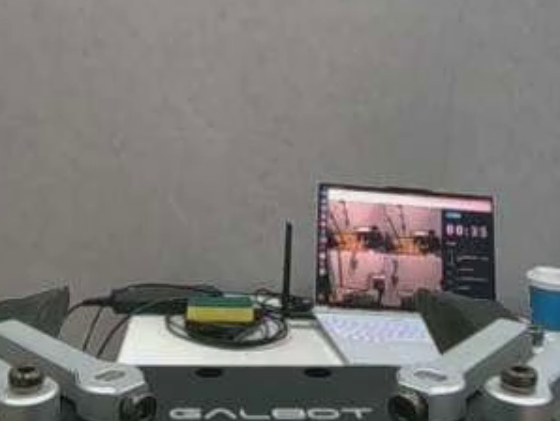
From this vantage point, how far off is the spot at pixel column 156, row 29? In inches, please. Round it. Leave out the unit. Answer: 59
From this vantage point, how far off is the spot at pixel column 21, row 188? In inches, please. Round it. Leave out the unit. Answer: 59
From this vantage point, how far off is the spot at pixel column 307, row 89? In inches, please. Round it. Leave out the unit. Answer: 61
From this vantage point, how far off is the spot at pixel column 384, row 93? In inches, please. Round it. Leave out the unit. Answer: 62
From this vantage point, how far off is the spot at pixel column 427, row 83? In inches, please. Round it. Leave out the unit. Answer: 62
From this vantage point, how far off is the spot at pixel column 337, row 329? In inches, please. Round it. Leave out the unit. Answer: 50
